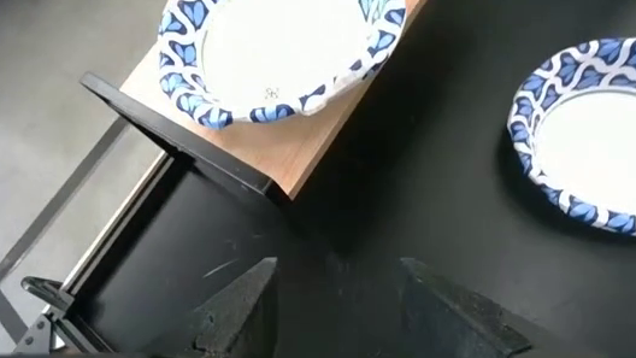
In the left-right direction, how far is the small bowl seen at (271, 47) from the fingers?
=> left 3.6 centimetres
Along the tool's pointing axis, how far past the tip is the small bowl seen at (271, 47)?
=> roughly 24.1 centimetres
